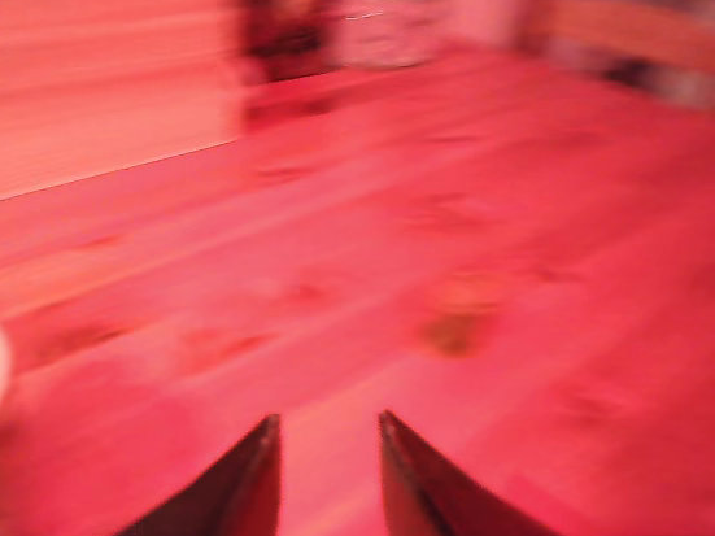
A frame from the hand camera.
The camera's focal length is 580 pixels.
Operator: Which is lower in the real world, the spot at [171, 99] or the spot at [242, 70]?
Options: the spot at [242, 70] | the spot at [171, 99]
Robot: the spot at [242, 70]
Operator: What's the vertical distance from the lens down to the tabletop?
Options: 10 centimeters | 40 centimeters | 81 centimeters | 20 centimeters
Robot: 20 centimeters
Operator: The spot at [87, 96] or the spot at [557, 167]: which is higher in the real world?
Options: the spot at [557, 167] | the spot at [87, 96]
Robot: the spot at [87, 96]
